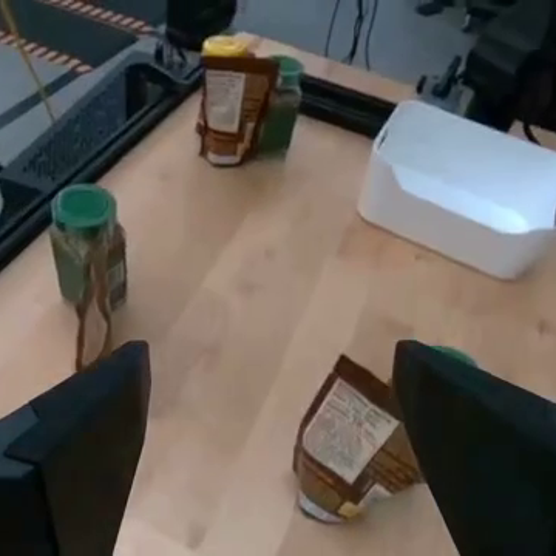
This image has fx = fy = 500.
For a straight-on approach to the brown packet at column 354, row 464, what lateral and vertical repositioning does the gripper need first? Use millimeters.
66 millimetres right, 144 millimetres down
Robot, how far forward along the gripper's axis is the green-lidded jar at column 84, row 206 from your fingertips? Use millimeters.
249 millimetres
From the tips of the fingers, how far forward along the approach axis is the brown packet at column 354, row 464? Use millimeters.
143 millimetres
left or right of the gripper, the green-lidded jar at column 84, row 206?
left
